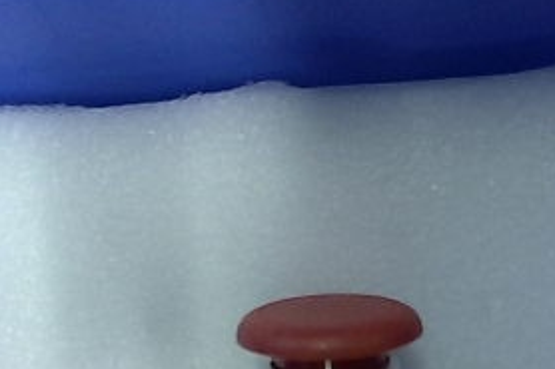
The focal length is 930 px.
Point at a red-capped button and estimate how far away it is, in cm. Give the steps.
Position in the image: (328, 328)
Edge pixels: (238, 331), (419, 324)
Apparent size = sqrt((419 - 238)^2 + (331 - 324)^2) = 181 px
True size ≈ 4.0 cm
Depth = focal length * true size / apparent size = 930 * 4.0 / 181 = 20.6 cm
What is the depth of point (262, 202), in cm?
21.7
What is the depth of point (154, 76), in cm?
21.2
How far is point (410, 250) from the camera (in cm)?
21.7
